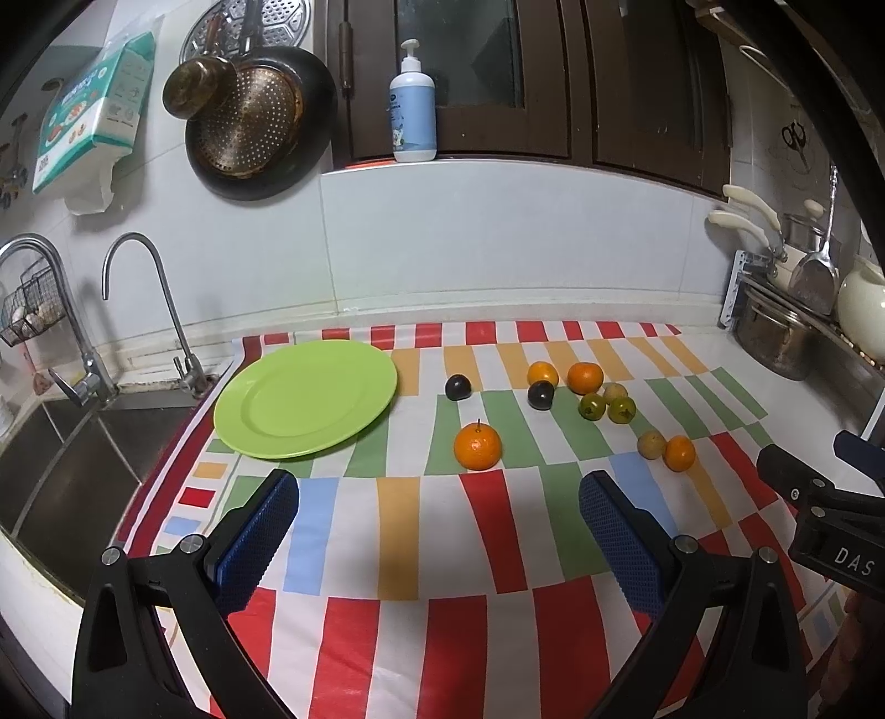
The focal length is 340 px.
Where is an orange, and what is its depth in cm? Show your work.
Pixel: (477, 443)
Endpoints: (455, 458), (499, 436)
Size in pixels = sqrt((499 - 455)^2 + (458 - 436)^2) = 49 px
True size: about 4.0 cm
Distance = focal length * true size / size in pixels = 340 * 4.0 / 49 = 27.8 cm
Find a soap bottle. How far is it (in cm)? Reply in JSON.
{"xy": [413, 90], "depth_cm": 31.8}
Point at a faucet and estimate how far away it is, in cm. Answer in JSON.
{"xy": [194, 380], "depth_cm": 39.9}
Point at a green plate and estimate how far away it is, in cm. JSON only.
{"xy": [305, 397], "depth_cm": 36.9}
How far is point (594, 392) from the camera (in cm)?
35.0
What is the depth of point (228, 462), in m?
0.288
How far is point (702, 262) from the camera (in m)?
0.459
